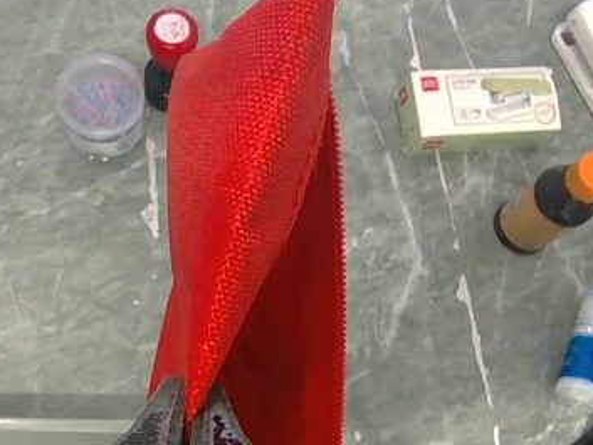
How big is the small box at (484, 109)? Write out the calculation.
Actual size ≈ 11.8 cm
Opposite edges: (398, 112), (558, 107)
Size in the image = √((558 - 398)² + (112 - 107)²) = 160 px
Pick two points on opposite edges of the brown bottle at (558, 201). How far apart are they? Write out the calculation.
Actual size ≈ 4.0 cm
Opposite edges: (540, 179), (578, 225)
Size in the image = √((578 - 540)² + (225 - 179)²) = 60 px
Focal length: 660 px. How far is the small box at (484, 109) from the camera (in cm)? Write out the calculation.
Depth = focal length · actual size / size in the image = 660 · 11.8 / 160 = 48.7 cm
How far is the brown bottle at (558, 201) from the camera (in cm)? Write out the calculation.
Depth = focal length · actual size / size in the image = 660 · 4.0 / 60 = 44.0 cm
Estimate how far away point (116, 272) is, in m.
0.470
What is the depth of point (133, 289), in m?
0.469
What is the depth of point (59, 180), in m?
0.483
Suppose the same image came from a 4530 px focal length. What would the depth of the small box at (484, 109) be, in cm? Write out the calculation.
Depth = focal length · actual size / size in the image = 4530 · 11.8 / 160 = 334.1 cm
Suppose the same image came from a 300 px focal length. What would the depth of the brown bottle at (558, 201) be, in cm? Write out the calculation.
Depth = focal length · actual size / size in the image = 300 · 4.0 / 60 = 20.0 cm
